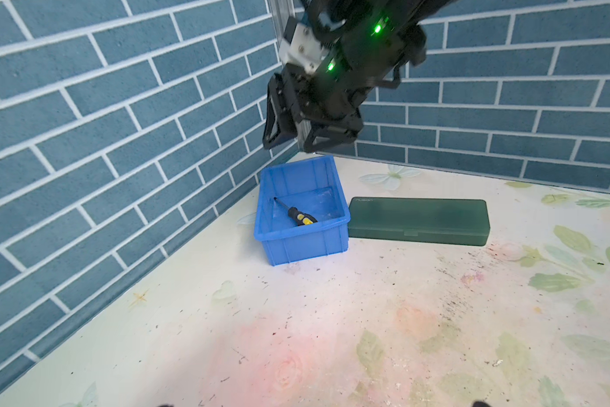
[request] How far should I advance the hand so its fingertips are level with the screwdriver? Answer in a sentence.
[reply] Moving straight along its axis, the tool tip reaches the level of the screwdriver after 38.5 centimetres.
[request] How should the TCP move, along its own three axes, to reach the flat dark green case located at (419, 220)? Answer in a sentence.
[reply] It's 14.0 centimetres right, 9.3 centimetres down and 32.4 centimetres forward in the gripper's frame.
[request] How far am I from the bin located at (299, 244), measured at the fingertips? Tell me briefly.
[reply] Measured from the fingertips, the bin is 31.8 centimetres away.
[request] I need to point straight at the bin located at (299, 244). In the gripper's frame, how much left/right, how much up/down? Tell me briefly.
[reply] The gripper should go 3.2 centimetres left and 11.4 centimetres down.
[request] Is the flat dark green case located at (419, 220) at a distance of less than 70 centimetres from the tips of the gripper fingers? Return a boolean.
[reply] True
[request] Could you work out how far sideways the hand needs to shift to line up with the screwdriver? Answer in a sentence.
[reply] Relative to the jaws, the side-to-side position of the screwdriver is 4.0 centimetres left.
